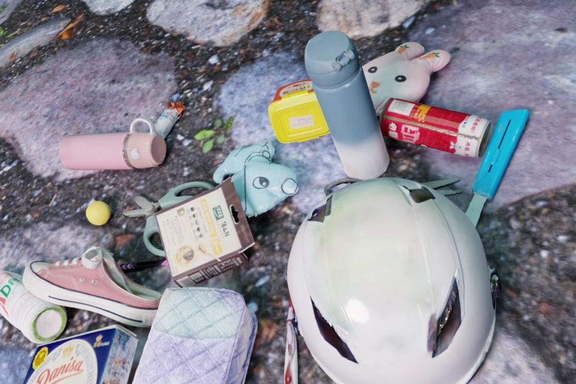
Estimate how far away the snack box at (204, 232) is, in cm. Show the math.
Edges: (164, 252), (246, 218)
Real span across the line of sight ≈ 12.5 cm
Span in the image = √((246 − 164)² + (252 − 218)²) = 89 px
Focal length ≈ 590 px
Depth = focal length × real span / span in the image = 590 × 12.5 / 89 = 82.9 cm
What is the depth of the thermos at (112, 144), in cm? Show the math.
Edges: (62, 163), (163, 138)
Real span across the line of sight ≈ 18.3 cm
Span in the image = √((163 − 62)² + (163 − 138)²) = 104 px
Depth = focal length × real span / span in the image = 590 × 18.3 / 104 = 103.8 cm
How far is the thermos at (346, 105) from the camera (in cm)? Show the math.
Edges: (322, 32), (369, 179)
Real span across the line of sight ≈ 19.7 cm
Span in the image = √((369 − 322)² + (179 − 32)²) = 154 px
Depth = focal length × real span / span in the image = 590 × 19.7 / 154 = 75.5 cm
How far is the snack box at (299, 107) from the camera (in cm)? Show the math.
Edges: (285, 85), (304, 141)
Real span across the line of sight ≈ 9.1 cm
Span in the image = √((304 − 285)² + (141 − 85)²) = 59 px
Depth = focal length × real span / span in the image = 590 × 9.1 / 59 = 91.0 cm
